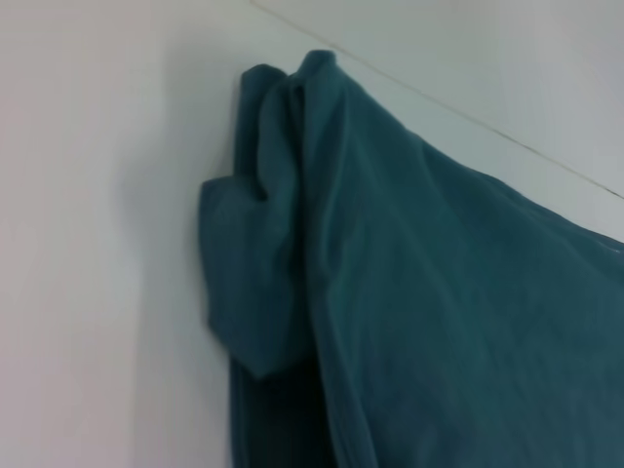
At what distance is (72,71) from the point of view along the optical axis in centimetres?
22.6

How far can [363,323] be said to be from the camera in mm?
209

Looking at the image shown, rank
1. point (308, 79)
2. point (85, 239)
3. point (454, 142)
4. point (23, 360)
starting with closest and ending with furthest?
point (23, 360)
point (85, 239)
point (308, 79)
point (454, 142)

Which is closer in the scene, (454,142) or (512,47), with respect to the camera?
(454,142)

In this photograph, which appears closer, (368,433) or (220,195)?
(368,433)

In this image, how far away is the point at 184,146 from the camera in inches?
9.51

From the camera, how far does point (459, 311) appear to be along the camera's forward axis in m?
0.263

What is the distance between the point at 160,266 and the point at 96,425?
0.190 ft

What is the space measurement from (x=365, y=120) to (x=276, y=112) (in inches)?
1.65

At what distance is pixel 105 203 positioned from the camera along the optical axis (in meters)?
0.209

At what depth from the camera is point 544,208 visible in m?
0.390

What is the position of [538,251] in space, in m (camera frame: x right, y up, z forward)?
(0.129, -0.007, 0.331)

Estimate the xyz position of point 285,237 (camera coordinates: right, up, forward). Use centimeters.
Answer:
(-0.7, 0.0, 20.3)

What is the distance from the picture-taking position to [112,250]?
0.202 meters

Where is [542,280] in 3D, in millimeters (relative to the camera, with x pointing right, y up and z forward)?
(130, -23, 329)

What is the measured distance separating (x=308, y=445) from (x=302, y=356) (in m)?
0.031

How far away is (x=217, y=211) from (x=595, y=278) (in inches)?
10.10

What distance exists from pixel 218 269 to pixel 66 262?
0.049 metres

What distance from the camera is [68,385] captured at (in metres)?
0.175

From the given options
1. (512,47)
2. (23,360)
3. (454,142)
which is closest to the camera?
(23,360)

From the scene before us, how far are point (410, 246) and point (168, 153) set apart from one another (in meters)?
0.106

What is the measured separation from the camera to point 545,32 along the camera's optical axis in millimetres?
567

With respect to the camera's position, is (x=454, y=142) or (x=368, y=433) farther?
(x=454, y=142)
